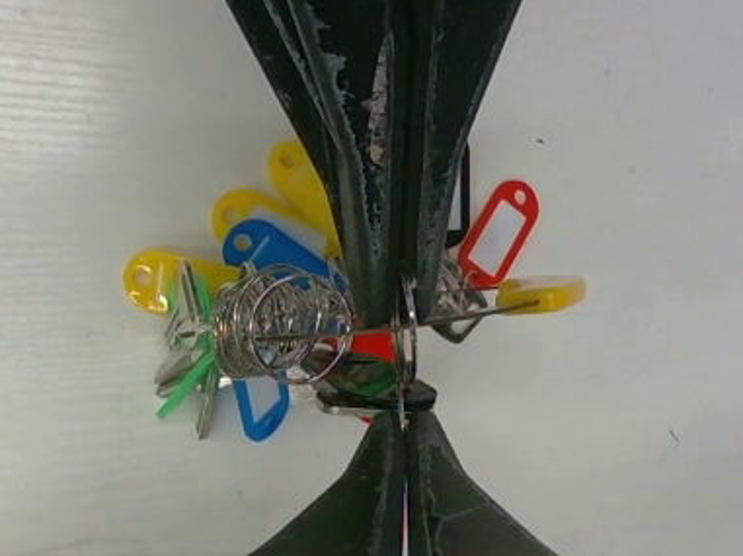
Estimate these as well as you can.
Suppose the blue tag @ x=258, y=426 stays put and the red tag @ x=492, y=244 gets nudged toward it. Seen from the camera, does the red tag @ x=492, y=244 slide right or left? left
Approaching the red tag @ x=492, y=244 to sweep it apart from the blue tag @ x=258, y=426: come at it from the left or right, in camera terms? left
